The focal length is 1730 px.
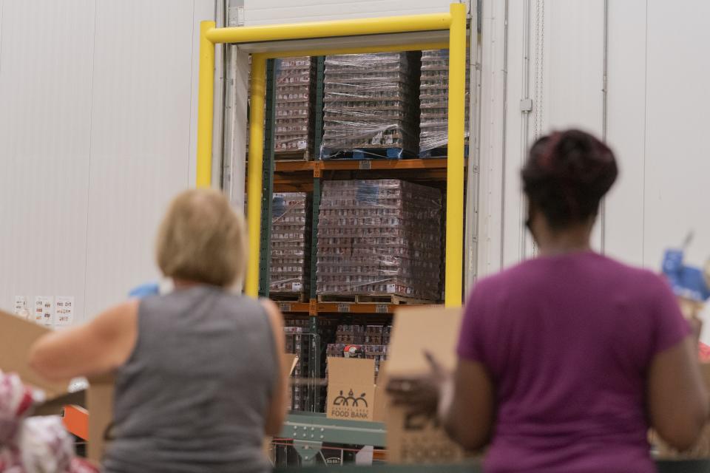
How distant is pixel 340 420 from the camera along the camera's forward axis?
8723mm

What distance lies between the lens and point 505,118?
9.69 m

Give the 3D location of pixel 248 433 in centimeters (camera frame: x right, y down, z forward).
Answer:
(-22, 40, 352)

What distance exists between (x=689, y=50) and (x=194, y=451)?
249 inches

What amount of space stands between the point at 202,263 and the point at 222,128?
7.10 metres

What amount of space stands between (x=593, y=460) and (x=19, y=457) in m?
1.44

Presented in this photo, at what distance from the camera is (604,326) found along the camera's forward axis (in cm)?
325

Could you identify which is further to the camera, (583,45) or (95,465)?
(583,45)

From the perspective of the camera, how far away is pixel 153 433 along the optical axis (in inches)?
135

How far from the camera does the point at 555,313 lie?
329 centimetres

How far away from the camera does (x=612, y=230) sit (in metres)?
9.34

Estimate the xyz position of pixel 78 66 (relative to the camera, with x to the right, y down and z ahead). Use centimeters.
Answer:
(-178, -109, 1112)

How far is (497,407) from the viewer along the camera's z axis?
3.47m

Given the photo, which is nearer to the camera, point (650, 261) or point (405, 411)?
point (405, 411)

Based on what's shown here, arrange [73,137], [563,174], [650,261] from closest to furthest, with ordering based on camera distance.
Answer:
[563,174]
[650,261]
[73,137]

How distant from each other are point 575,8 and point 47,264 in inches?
149

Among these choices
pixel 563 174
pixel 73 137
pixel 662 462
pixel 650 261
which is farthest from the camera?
pixel 73 137

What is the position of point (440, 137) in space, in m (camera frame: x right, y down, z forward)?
(0.65, -0.75, 13.08)

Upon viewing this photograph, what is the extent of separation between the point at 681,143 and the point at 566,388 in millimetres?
6106

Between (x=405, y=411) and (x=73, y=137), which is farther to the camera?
(x=73, y=137)

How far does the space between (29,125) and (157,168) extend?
3.50 feet

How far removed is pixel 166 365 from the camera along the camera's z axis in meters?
3.44

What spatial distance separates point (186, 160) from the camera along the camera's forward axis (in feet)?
35.2
